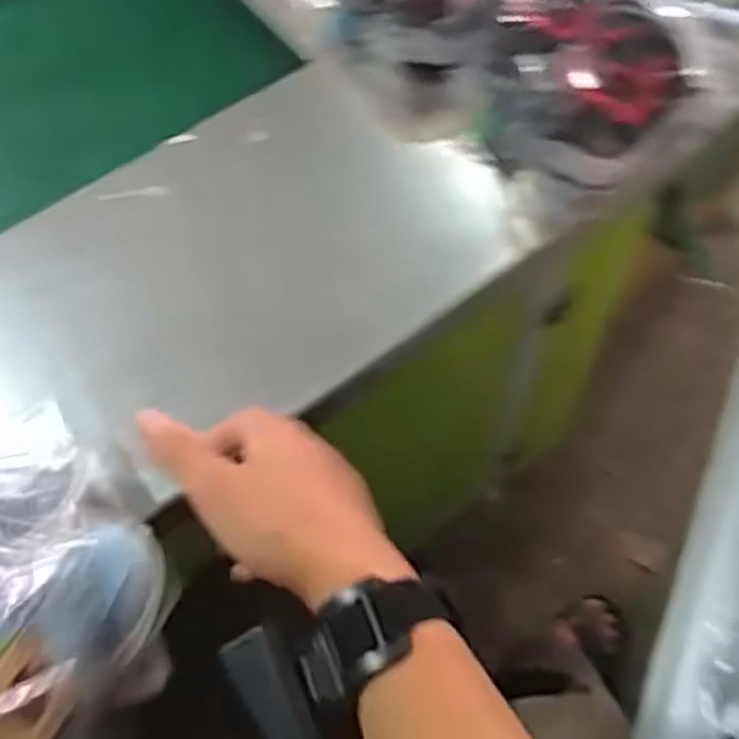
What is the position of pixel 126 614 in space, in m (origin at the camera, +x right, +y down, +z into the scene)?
(-0.114, 0.114, 0.413)

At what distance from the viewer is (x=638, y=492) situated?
48.53 inches

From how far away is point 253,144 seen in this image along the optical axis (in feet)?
2.080

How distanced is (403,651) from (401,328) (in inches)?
9.82

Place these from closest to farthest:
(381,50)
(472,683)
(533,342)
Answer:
(472,683) → (381,50) → (533,342)

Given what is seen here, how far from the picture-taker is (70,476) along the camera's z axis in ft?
1.533

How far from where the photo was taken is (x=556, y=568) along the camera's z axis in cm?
119.4

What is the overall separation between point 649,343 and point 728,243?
221 millimetres

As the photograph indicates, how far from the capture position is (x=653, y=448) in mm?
1258

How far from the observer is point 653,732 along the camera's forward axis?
1.649 feet

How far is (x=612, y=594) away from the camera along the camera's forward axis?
1163 millimetres

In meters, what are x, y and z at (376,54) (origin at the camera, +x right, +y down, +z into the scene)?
(0.005, -0.250, 0.665)

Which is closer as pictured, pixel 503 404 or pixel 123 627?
pixel 123 627

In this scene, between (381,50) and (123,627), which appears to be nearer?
(123,627)

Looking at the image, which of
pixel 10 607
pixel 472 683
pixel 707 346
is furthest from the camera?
pixel 707 346

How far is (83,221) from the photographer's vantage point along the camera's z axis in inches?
23.88

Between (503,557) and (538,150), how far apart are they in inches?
29.51

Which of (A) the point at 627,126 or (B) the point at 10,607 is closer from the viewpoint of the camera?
(B) the point at 10,607

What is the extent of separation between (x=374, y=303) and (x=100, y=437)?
0.190 meters

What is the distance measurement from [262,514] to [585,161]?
34.2 cm

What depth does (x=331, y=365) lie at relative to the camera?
54.2 cm

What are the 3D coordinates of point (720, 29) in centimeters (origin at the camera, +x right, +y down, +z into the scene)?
(24.8, -24.0, 58.6)

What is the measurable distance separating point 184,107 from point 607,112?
1.170ft
